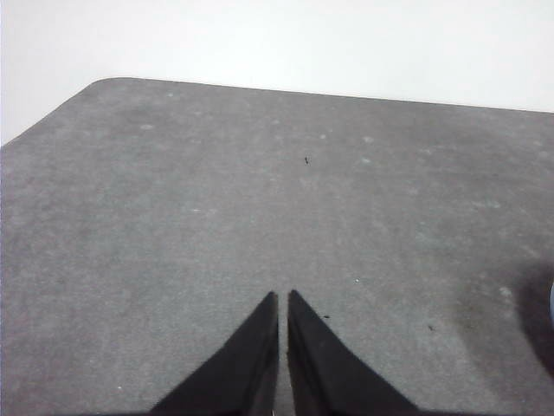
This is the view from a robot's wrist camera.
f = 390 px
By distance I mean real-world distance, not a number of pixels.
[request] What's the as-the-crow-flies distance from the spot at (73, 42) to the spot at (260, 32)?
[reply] My estimate is 0.310 m.
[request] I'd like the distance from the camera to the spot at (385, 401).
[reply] Maybe 0.069 m.
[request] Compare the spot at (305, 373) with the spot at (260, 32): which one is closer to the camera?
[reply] The spot at (305, 373) is nearer the lens.
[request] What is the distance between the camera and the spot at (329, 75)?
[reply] It's roughly 0.698 m from the lens.
